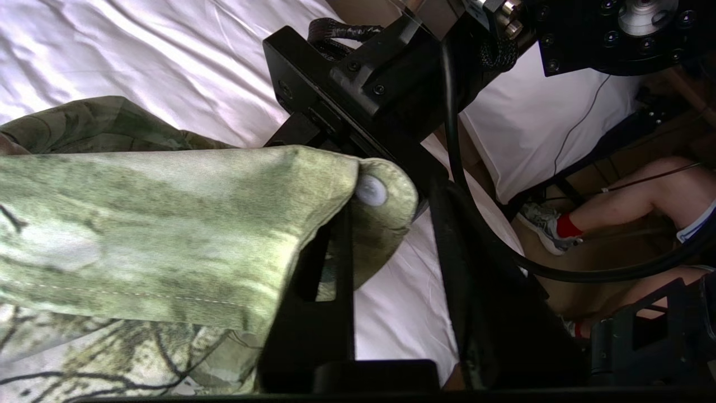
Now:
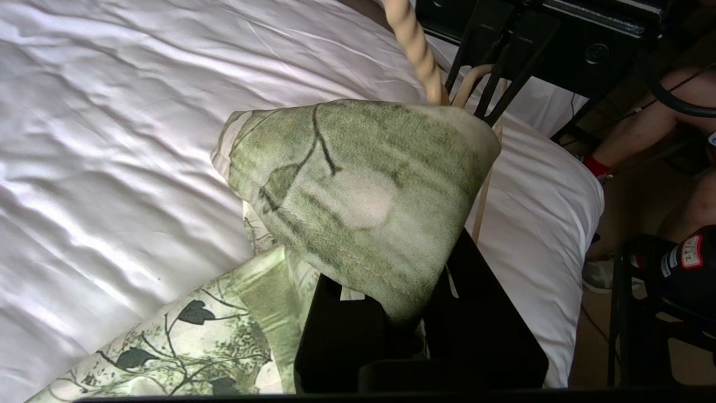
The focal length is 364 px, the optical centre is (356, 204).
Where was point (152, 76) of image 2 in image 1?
[89, 43]
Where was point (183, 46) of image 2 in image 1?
[135, 18]
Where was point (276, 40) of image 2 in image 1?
[238, 34]
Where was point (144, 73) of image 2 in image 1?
[81, 36]
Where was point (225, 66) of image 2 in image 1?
[172, 49]
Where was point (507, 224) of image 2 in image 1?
[396, 278]
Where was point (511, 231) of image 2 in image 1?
[397, 286]
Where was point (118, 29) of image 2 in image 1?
out of view
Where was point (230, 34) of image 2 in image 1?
[191, 17]
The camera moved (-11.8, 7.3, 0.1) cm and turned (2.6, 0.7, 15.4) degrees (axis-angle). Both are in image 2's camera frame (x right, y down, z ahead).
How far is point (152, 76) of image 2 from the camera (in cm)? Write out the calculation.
Match in image 1: (89, 43)
Lens distortion: small
Corrected for the turn = (89, 43) rotated by (-2.6, -0.7, -15.4) degrees = (55, 137)
Disparity in x = 55 − 152 = -97 px
Pixels from centre = 55 − 356 = -301 px
Depth = (focal length × move right − pixels from centre × move ahead) ÷ disparity = (364 × (-11.8) − (-301) × 0.1) ÷ (-97) = (-4295.2 − (-30.1)) ÷ (-97) = -4265.1 ÷ (-97) = 44.0 cm
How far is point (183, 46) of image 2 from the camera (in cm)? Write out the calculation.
Match in image 1: (135, 18)
Lens distortion: small
Corrected for the turn = (135, 18) rotated by (-2.6, -0.7, -15.4) degrees = (94, 101)
Disparity in x = 94 − 183 = -89 px
Pixels from centre = 94 − 356 = -262 px
Depth = (focal length × move right − pixels from centre × move ahead) ÷ disparity = (364 × (-11.8) − (-262) × 0.1) ÷ (-89) = (-4295.2 − (-26.2)) ÷ (-89) = -4269 ÷ (-89) = 48.0 cm
